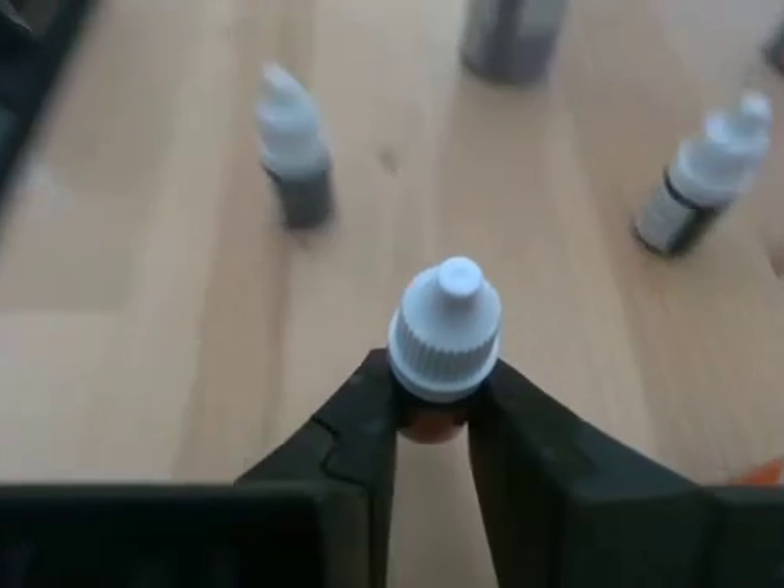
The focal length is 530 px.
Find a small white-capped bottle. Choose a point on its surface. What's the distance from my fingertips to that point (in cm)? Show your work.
Where the fingertips would meet: at (436, 383), depth ~ 10.9 cm
Small white-capped bottle: at (294, 154), depth ~ 13.7 cm
Ahead = object depth - fingertip depth = 13.7 - 10.9 = 2.8 cm
Right of the fingertips ~ -3.4 cm
Down from the fingertips ~ -5.4 cm
Straight-line distance = sqrt(ahead**2 + right**2 + down**2) = sqrt(2.8**2 + (-3.4)**2 + (-5.4)**2) = 7.0 cm
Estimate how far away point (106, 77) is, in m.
0.20
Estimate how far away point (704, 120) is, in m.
0.18
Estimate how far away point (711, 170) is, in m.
0.13
